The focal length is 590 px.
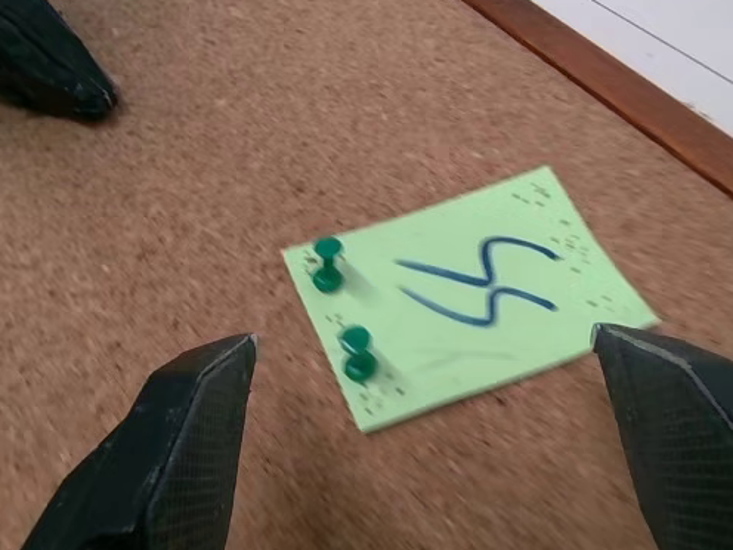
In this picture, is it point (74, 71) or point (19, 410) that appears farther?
point (74, 71)

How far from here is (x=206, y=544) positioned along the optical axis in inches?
2.98

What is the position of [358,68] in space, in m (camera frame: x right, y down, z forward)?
(-0.002, -0.066, 0.187)

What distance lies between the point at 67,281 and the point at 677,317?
148 millimetres

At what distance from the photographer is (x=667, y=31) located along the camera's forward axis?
0.225 m

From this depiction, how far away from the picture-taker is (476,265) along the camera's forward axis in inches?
5.75

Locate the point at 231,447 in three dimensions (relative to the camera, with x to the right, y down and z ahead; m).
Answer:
(-0.022, 0.028, 0.092)

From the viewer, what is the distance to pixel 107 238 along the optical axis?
14.8 cm

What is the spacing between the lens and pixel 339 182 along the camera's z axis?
0.526 feet

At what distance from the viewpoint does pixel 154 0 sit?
0.674 feet

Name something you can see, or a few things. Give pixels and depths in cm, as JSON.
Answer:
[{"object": "green note", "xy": [475, 290], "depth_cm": 14.2}]

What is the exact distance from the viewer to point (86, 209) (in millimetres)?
153

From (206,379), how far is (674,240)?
0.129 m

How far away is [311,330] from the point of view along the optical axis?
13.6 centimetres

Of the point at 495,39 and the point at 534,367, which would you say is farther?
the point at 495,39

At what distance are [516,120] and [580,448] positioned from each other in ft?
0.326

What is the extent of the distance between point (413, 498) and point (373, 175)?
87mm

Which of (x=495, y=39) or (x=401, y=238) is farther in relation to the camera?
(x=495, y=39)
